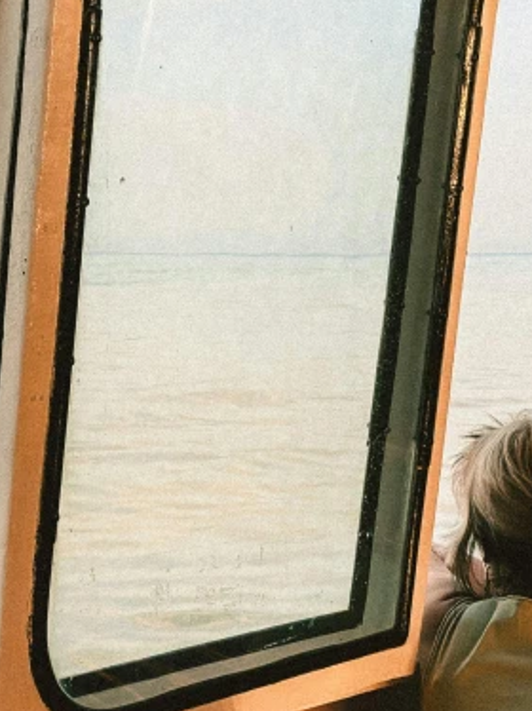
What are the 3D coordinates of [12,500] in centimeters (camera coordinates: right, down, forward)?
(-35, 20, 222)

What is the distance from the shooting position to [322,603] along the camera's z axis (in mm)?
2857

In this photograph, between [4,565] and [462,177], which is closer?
[4,565]

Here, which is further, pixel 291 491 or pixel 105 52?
pixel 291 491

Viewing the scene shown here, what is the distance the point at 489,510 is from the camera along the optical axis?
8.92ft

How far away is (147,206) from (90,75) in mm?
257

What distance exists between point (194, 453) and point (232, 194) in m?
0.42

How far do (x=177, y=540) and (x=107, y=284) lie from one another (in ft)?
1.58

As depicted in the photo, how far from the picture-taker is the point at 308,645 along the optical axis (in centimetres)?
280

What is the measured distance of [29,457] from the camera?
223 cm

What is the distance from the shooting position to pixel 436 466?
115 inches

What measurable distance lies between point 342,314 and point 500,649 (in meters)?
0.63

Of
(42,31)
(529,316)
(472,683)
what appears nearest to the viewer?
(42,31)

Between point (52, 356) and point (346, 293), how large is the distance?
718 mm

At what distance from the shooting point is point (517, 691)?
2.59 metres

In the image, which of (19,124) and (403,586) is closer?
(19,124)

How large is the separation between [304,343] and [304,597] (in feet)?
1.49

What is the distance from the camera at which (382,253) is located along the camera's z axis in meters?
2.83

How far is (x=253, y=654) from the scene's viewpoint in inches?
107

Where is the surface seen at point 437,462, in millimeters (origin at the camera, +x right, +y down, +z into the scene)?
(315, 197, 2934)

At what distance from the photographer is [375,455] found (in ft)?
9.52

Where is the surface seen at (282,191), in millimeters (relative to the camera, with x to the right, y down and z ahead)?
(26, -269, 2627)

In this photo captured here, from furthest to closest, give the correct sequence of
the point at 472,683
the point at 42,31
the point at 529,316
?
the point at 529,316, the point at 472,683, the point at 42,31
